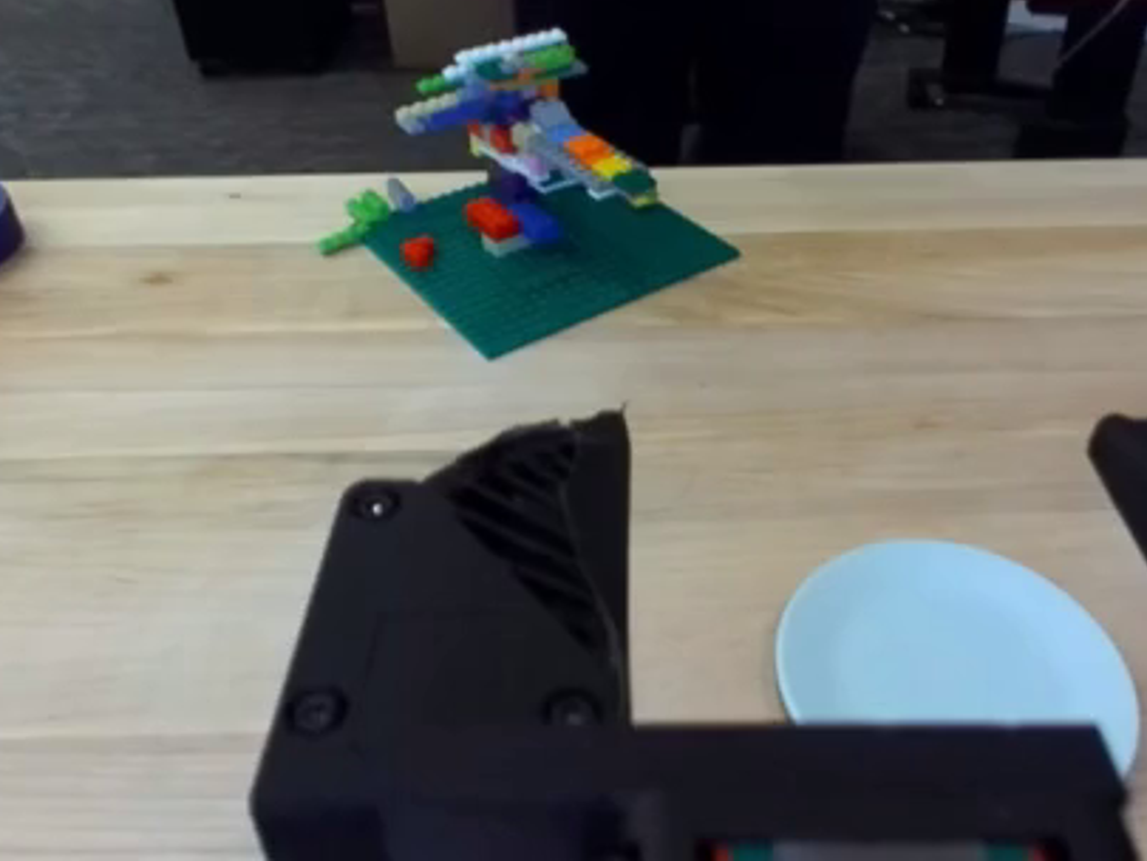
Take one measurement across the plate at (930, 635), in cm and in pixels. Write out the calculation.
Actual span ≈ 11.3 cm
Opposite edges: (782, 617), (1128, 673)
Apparent span = √((1128 - 782)² + (673 - 617)²) = 351 px
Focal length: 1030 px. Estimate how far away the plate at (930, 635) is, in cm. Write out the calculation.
Depth = focal length × actual span / apparent span = 1030 × 11.3 / 351 = 33.2 cm
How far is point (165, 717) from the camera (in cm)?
33.9
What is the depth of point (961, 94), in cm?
287.6
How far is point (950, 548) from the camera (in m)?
0.382
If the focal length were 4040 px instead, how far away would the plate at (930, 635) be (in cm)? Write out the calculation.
Depth = focal length × actual span / apparent span = 4040 × 11.3 / 351 = 130.1 cm
